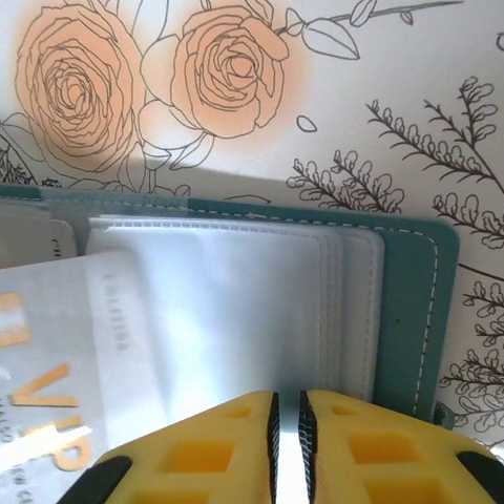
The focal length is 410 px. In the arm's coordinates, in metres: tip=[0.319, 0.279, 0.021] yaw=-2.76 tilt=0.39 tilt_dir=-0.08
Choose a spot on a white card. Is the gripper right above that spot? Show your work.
White card: pixel (33, 357)
Spot straight below the gripper: (292, 407)
Gap right in the picture ≈ -0.053 m
Gap up in the picture ≈ 0.014 m
Picture right, in the arm's axes = (cos(yaw), sin(yaw)) = (cos(-2.76), sin(-2.76)) = (-0.928, -0.372)
Picture up, in the arm's axes = (-sin(yaw), cos(yaw)) = (0.372, -0.928)
Move = gap right × picture right + gap up × picture up = -0.053 × (-0.928, -0.372) + 0.014 × (0.372, -0.928) = (0.054, 0.007) m
Target = tip + move = (0.319, 0.279) + (0.054, 0.007) = (0.373, 0.286) m
Distance to move = √(0.054² + 0.007²) = 0.054 m
Lined up (within 0.02 m)? 0.054 ≥ 0.02, so no
